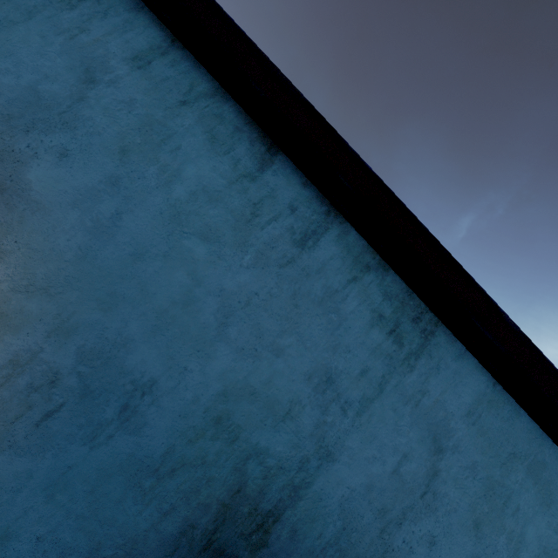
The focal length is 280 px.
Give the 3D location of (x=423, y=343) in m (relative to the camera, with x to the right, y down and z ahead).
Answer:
(0.76, 0.34, 1.46)

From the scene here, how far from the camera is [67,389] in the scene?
1.15m

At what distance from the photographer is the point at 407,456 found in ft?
4.46

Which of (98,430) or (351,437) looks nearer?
(98,430)

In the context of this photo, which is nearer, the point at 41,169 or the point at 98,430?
the point at 98,430

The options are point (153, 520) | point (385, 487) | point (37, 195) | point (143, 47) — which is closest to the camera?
point (153, 520)

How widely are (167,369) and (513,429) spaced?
1.80 m

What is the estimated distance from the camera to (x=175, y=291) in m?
1.28

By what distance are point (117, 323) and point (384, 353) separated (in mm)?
1275

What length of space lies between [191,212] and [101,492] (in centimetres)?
123

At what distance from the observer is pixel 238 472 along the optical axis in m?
1.22

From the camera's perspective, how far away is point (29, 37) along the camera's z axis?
1338 mm

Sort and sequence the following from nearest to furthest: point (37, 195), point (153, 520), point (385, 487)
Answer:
point (153, 520)
point (37, 195)
point (385, 487)

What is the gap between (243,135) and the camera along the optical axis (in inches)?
57.4

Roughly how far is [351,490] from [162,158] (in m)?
1.81

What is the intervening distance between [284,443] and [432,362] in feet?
2.82

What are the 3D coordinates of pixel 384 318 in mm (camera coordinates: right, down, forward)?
(550, 206, 1447)

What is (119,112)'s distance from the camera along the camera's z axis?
136 centimetres

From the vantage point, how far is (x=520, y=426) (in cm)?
149

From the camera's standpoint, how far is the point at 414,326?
4.82 ft

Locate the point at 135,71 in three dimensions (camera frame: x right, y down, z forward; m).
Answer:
(-0.72, -1.05, 1.41)

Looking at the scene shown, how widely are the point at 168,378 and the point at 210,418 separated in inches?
10.1
